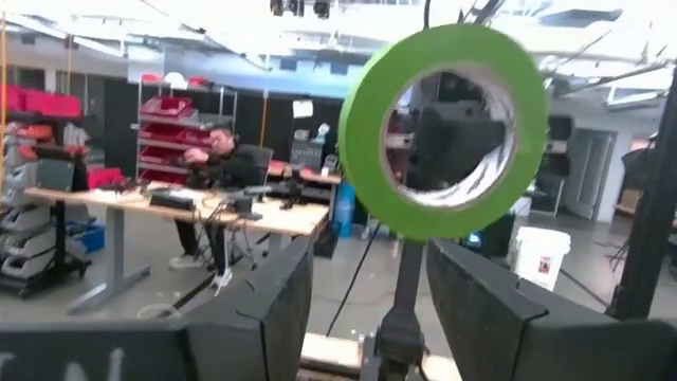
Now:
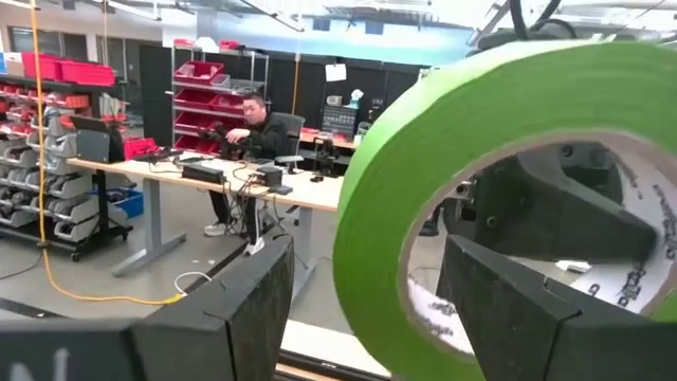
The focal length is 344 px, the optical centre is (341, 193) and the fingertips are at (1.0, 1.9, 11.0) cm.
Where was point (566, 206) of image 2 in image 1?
[465, 130]
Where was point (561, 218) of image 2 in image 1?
[465, 138]
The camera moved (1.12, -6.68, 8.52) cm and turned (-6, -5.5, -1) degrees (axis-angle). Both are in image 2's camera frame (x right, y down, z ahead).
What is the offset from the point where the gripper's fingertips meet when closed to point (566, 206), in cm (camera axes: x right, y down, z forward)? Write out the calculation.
Same point in image 1: (465, 130)
Lens distortion: small
With the camera's turn undone = (465, 130) rotated by (6, 5.5, 1) degrees = (509, 91)
Shift in y = 91 - 206 = -115 px
Pixels from centre = 91 - 193 = -102 px
Depth = (focal length * move down - pixels from centre * move ahead) / shift = (344 * (-6.68) - (-102) * 8.52) / (-115) = (-2297.92 - (-869.04)) / (-115) = -1428.88 / (-115) = 12.4 cm
Right of the camera = (x - centre x) * depth / focal length = (566 - 341) * 12.4 / 344 = 8.1 cm
Down from the camera = (y - centre y) * depth / focal length = (206 - 193) * 12.4 / 344 = 0.5 cm
Offset = (right, down, depth) - fingertips = (8.1, 0.5, 12.4) - (1.0, 1.9, 11.0) = (7.1, -1.4, 1.4) cm
Between the fingers? no
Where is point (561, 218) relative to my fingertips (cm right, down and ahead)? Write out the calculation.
Same point in image 1: (465, 138)
Lens distortion: small
With the camera's turn undone = (465, 138) rotated by (6, 5.5, 1) degrees = (509, 100)
Shift in y = 100 - 218 = -118 px
Pixels from centre = 100 - 193 = -93 px
Depth = (focal length * move down - pixels from centre * move ahead) / shift = (344 * (-6.68) - (-93) * 8.52) / (-118) = (-2297.92 - (-792.36)) / (-118) = -1505.56 / (-118) = 12.8 cm
Right of the camera = (x - centre x) * depth / focal length = (561 - 341) * 12.8 / 344 = 8.2 cm
Down from the camera = (y - centre y) * depth / focal length = (218 - 193) * 12.8 / 344 = 0.9 cm
Offset = (right, down, depth) - fingertips = (8.2, 0.9, 12.8) - (1.0, 1.9, 11.0) = (7.2, -1.0, 1.8) cm
Between the fingers? no
